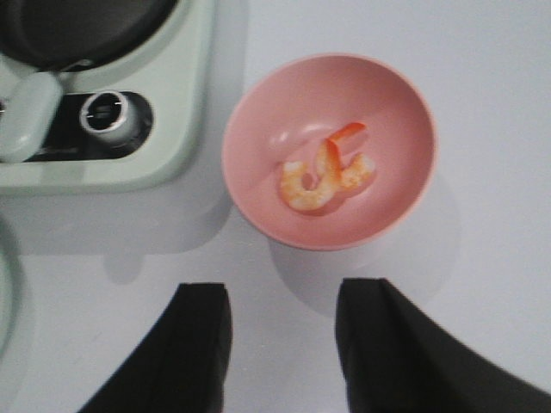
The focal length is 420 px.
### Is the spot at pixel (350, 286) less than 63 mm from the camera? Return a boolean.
False

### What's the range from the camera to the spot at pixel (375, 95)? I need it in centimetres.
Around 29.2 cm

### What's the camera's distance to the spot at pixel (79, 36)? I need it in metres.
Around 0.324 m

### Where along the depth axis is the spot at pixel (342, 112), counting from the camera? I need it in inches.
Around 12.2 in

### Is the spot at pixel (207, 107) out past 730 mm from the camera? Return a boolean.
False

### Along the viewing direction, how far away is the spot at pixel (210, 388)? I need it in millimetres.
Around 77 mm

